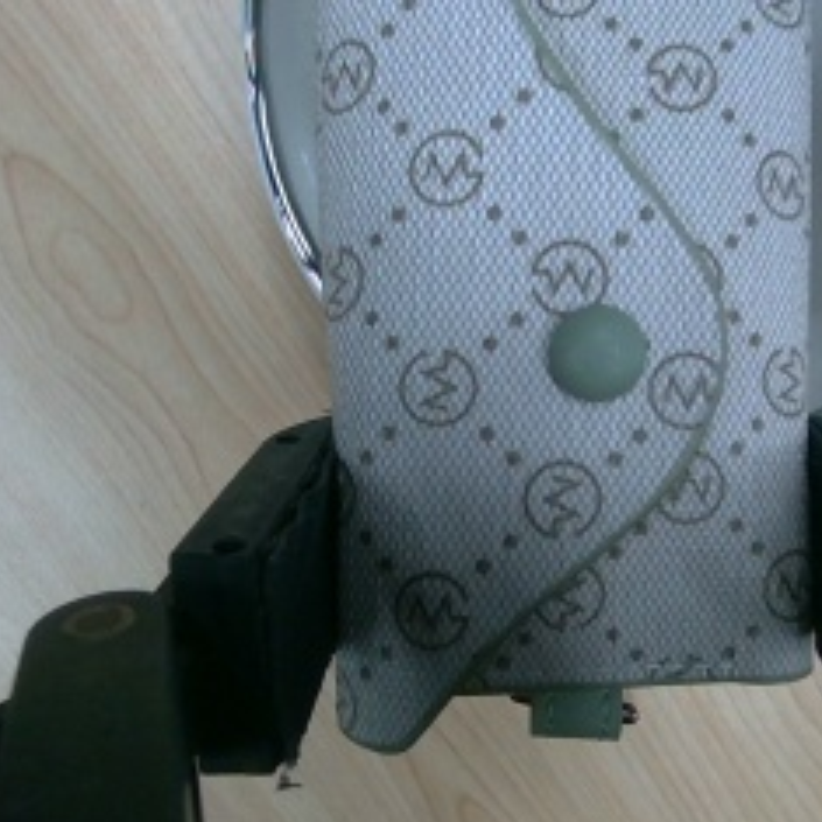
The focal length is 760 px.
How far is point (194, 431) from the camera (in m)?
0.20
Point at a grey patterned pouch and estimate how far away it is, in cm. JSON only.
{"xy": [564, 376], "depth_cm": 8.4}
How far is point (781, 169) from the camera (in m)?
0.09
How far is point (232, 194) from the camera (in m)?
0.19
